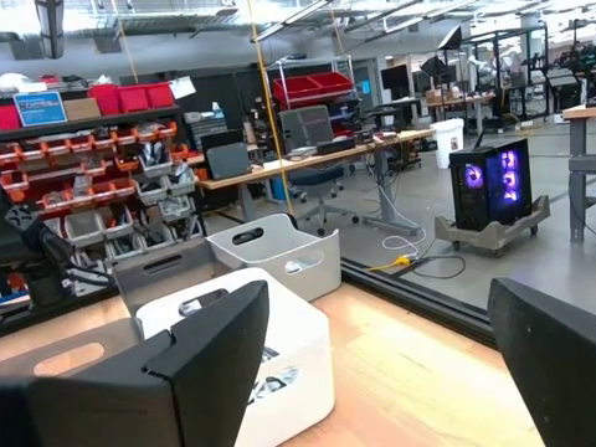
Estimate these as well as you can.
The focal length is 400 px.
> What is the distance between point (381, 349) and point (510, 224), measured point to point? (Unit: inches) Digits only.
88.4
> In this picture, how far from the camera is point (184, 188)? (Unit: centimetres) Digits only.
202.1
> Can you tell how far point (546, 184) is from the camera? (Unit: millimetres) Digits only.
3048
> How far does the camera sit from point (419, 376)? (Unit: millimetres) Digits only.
350
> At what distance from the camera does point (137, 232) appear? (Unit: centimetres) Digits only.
194.7
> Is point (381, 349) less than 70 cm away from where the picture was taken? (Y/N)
Y
